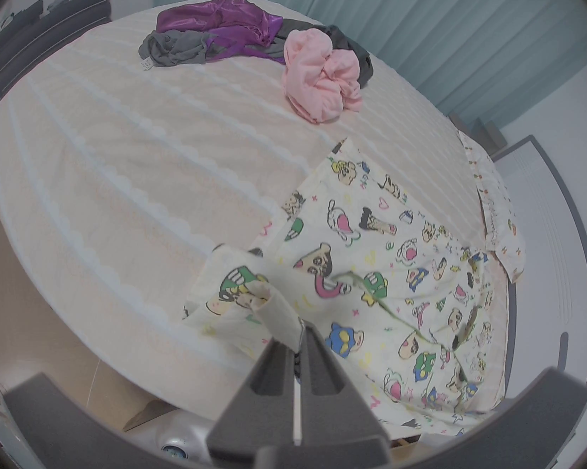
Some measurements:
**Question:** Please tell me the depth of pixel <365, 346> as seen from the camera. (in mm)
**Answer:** 187 mm.

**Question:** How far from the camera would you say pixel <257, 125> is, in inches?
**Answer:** 9 in.

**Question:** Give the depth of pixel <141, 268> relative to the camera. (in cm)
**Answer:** 14 cm.

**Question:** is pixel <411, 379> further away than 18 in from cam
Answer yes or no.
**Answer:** No.

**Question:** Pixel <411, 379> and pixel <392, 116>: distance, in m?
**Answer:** 0.59 m.

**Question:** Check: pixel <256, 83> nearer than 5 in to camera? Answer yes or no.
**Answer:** No.

